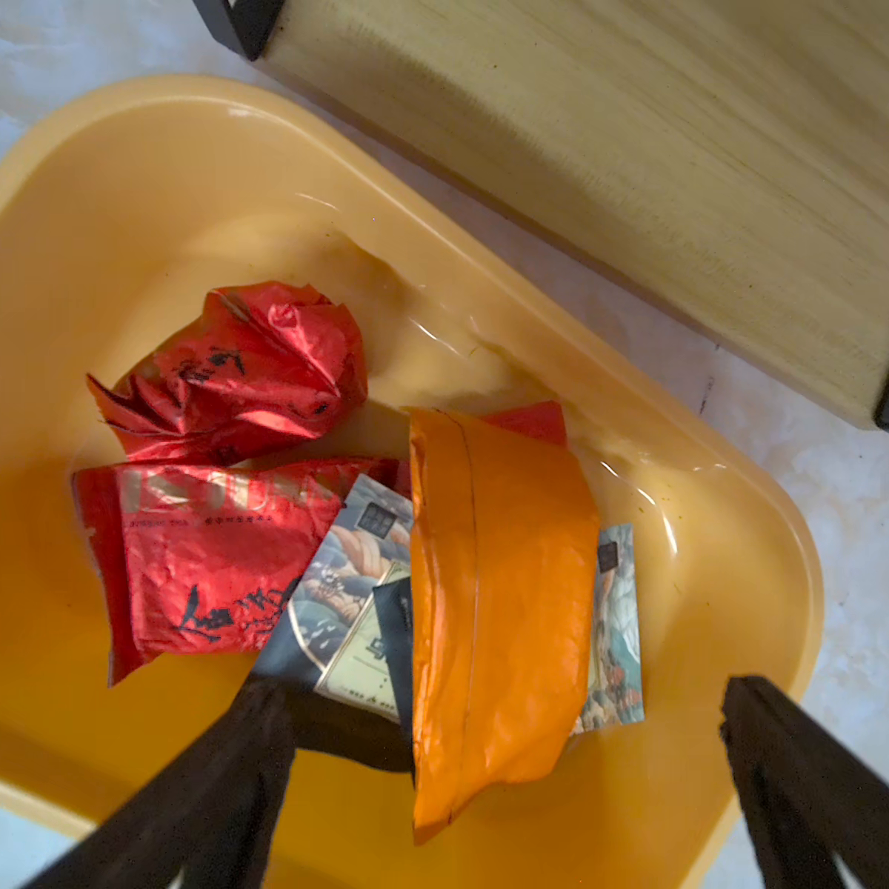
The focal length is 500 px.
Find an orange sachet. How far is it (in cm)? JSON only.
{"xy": [507, 513], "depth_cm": 14.5}
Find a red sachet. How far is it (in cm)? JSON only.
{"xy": [244, 387], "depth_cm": 13.7}
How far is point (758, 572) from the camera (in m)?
0.171
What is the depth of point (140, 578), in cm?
13.6
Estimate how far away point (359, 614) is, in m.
0.161
